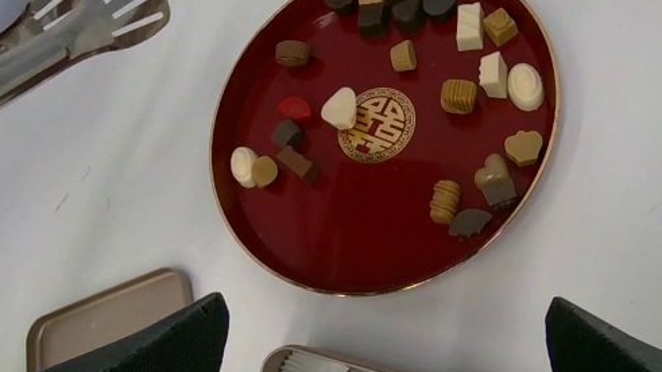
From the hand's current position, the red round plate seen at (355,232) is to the left.
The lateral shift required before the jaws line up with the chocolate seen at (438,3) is 4 cm right.
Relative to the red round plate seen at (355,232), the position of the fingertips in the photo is lower.
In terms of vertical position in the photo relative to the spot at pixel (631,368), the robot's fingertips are further up.
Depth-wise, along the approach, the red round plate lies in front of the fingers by 20 cm.
